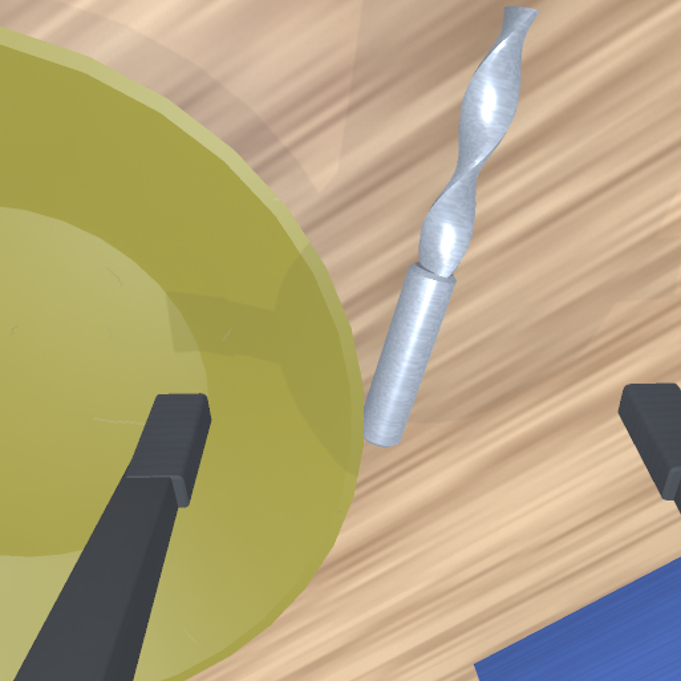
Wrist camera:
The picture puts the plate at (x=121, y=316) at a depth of 161 mm.
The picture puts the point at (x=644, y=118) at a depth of 159 mm.
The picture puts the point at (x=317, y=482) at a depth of 166 mm.
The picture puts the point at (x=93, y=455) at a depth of 175 mm.
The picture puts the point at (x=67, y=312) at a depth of 159 mm.
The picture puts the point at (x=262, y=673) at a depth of 217 mm.
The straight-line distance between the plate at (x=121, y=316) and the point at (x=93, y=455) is 41 mm.
